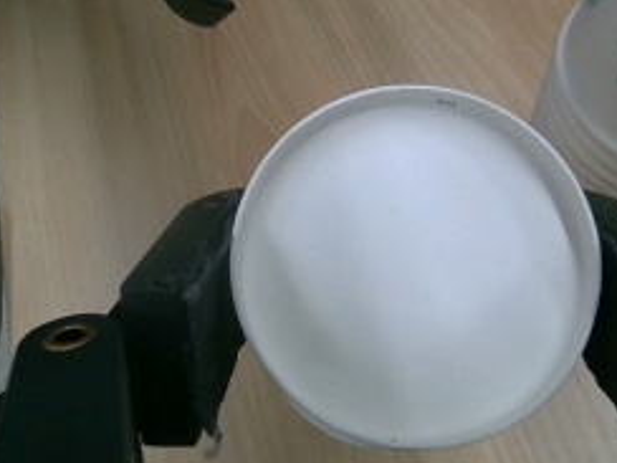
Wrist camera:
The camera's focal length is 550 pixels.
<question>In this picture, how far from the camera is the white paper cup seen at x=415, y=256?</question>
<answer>8.1 centimetres</answer>
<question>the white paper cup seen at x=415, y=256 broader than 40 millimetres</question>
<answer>Yes</answer>
